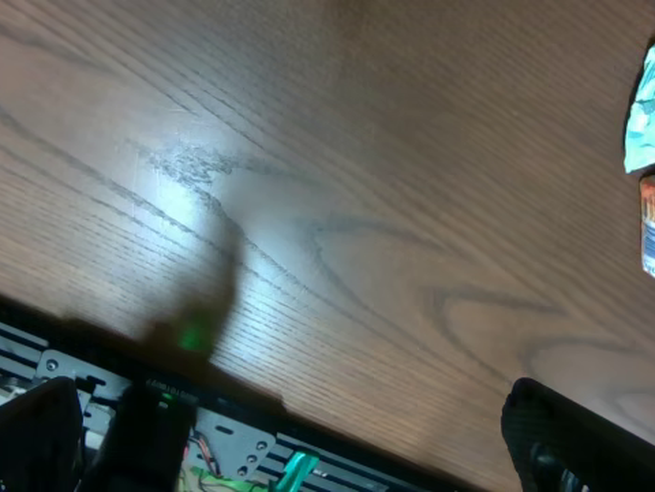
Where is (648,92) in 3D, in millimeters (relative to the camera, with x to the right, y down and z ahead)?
(188, -90, 276)

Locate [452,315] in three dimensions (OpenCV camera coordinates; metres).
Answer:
(0.096, 0.054, 0.355)

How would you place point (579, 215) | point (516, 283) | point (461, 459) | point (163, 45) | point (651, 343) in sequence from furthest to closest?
point (461, 459) → point (651, 343) → point (516, 283) → point (579, 215) → point (163, 45)

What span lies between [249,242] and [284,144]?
0.250 feet

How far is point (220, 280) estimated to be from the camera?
331 millimetres

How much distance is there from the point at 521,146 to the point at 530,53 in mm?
56

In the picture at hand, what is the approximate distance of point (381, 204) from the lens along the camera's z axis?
12.19 inches

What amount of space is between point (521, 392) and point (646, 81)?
267mm

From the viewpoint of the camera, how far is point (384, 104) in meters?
0.280

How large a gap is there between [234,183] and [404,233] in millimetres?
125

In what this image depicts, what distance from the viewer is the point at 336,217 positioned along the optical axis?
313 millimetres

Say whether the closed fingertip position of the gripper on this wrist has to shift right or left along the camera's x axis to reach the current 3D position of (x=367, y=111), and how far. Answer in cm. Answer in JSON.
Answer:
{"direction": "right", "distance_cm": 3.4}

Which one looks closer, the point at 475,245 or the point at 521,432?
the point at 521,432

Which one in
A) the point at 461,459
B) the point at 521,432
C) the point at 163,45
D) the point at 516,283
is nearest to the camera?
the point at 521,432

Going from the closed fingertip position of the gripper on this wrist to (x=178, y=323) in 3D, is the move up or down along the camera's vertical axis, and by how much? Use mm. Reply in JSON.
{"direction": "down", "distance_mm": 28}

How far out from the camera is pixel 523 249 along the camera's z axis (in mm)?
332

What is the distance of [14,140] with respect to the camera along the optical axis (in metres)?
0.275

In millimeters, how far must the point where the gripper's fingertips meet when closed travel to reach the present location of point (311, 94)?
220

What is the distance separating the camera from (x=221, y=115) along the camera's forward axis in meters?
0.276

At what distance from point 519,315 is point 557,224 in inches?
3.06

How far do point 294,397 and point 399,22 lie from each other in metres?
0.299

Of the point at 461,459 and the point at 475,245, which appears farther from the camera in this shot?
the point at 461,459

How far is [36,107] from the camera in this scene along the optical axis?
0.874ft

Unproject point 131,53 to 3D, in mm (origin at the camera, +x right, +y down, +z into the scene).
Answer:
(-118, -116, 257)

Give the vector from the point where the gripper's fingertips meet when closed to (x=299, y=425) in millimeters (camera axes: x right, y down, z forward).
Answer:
(-17, 128, 303)

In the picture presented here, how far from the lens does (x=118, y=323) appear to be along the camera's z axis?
343 millimetres

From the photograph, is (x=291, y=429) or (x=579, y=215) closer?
(x=579, y=215)
